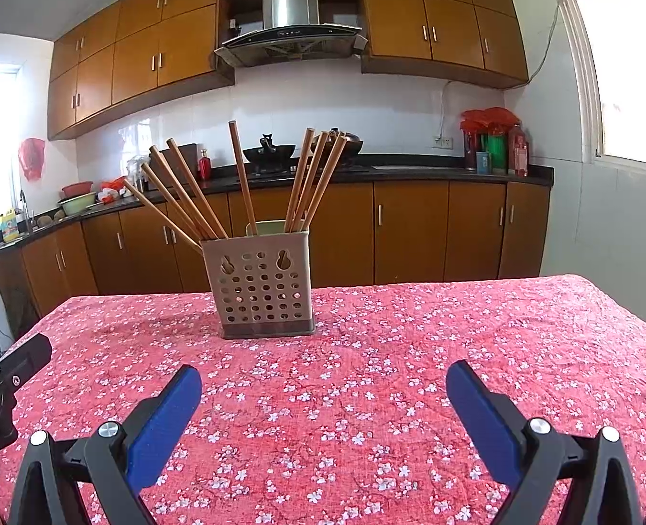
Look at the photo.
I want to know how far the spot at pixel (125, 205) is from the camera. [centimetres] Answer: about 147.3 centimetres
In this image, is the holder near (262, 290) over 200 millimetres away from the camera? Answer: yep
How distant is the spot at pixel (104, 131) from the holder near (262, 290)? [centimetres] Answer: about 258.5 centimetres
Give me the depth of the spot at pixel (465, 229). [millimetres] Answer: about 1512 millimetres
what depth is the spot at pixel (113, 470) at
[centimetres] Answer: about 4.4 centimetres
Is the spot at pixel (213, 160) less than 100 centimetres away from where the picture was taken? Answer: nope
